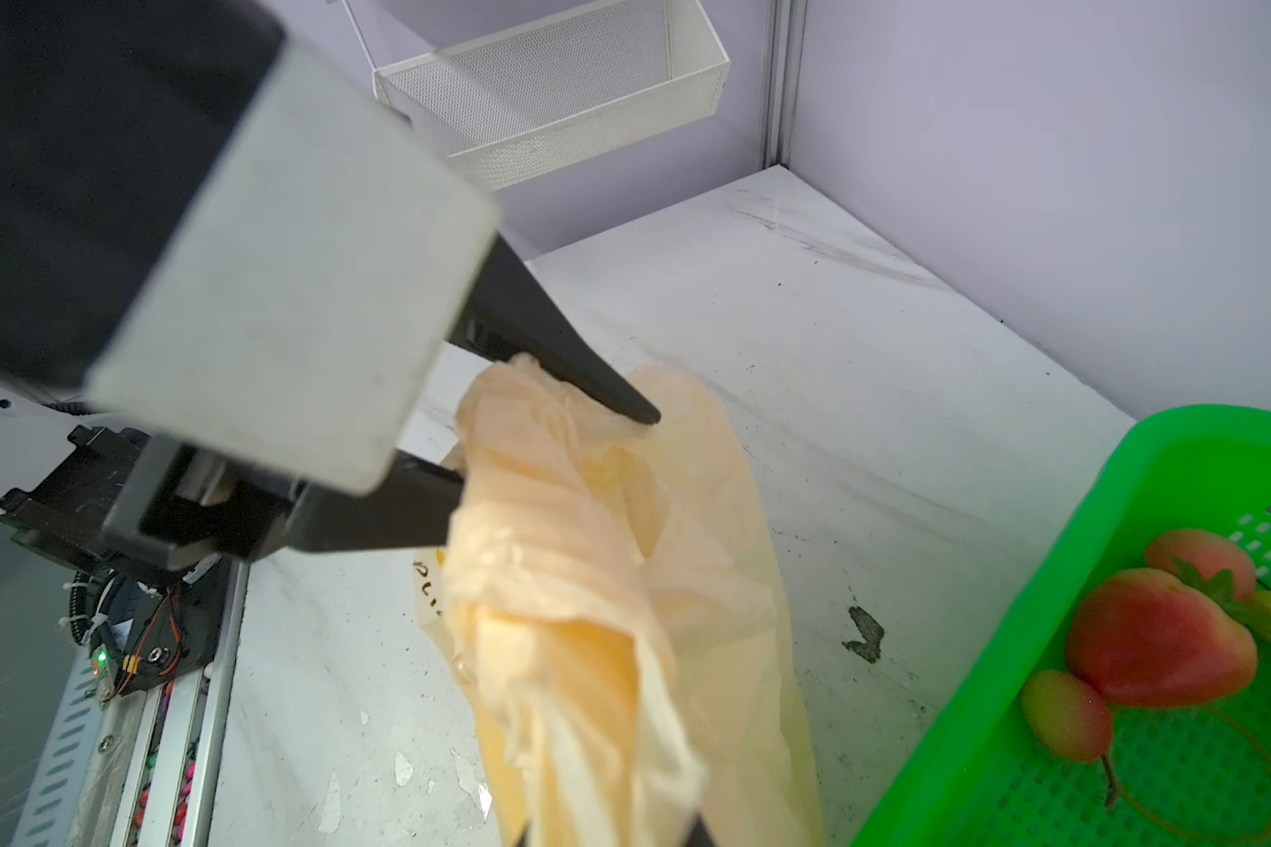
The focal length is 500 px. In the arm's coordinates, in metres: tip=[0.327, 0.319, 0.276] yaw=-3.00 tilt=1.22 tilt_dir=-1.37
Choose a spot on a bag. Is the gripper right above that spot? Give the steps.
Bag: at (647, 744)
Going straight down, the gripper lands at: (668, 815)
Offset right in the picture ≈ 0.009 m (as if seen from straight overhead; perspective puts the point's pixel left of the landing spot)
Offset up in the picture ≈ -0.013 m (as if seen from straight overhead; perspective puts the point's pixel above the landing spot)
Picture right, in the arm's axes = (cos(yaw), sin(yaw)) = (cos(-3.00), sin(-3.00)) = (-0.990, -0.141)
Picture up, in the arm's axes = (-sin(yaw), cos(yaw)) = (0.141, -0.990)
Move = offset right × picture right + offset up × picture up = 0.009 × (-0.990, -0.141) + (-0.013) × (0.141, -0.990) = (-0.011, 0.012) m
Target = tip + move = (0.327, 0.319) + (-0.011, 0.012) = (0.316, 0.331) m
Distance to move = √((-0.011)² + 0.012²) = 0.016 m
Lined up (within 0.02 m)? 0.016 < 0.02, so yes
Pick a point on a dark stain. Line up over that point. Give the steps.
Dark stain: at (867, 625)
Going straight down, the gripper lands at: (668, 815)
Offset right in the picture ≈ 0.139 m
Offset up in the picture ≈ 0.089 m
Picture right, in the arm's axes = (cos(yaw), sin(yaw)) = (cos(-3.00), sin(-3.00)) = (-0.990, -0.141)
Picture up, in the arm's axes = (-sin(yaw), cos(yaw)) = (0.141, -0.990)
Move = offset right × picture right + offset up × picture up = 0.139 × (-0.990, -0.141) + 0.089 × (0.141, -0.990) = (-0.125, -0.108) m
Target = tip + move = (0.327, 0.319) + (-0.125, -0.108) = (0.202, 0.211) m
Distance to move = √((-0.125)² + (-0.108)²) = 0.165 m
Lined up already (within 0.02 m)? 0.165 ≥ 0.02, so no
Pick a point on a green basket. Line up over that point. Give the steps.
Green basket: at (990, 805)
Going straight down, the gripper lands at: (668, 815)
Offset right in the picture ≈ 0.168 m
Offset up in the picture ≈ 0.000 m
Picture right, in the arm's axes = (cos(yaw), sin(yaw)) = (cos(-3.00), sin(-3.00)) = (-0.990, -0.141)
Picture up, in the arm's axes = (-sin(yaw), cos(yaw)) = (0.141, -0.990)
Move = offset right × picture right + offset up × picture up = 0.168 × (-0.990, -0.141) + 0.000 × (0.141, -0.990) = (-0.166, -0.024) m
Target = tip + move = (0.327, 0.319) + (-0.166, -0.024) = (0.161, 0.295) m
Distance to move = √((-0.166)² + (-0.024)²) = 0.168 m
Lined up already (within 0.02 m)? 0.168 ≥ 0.02, so no
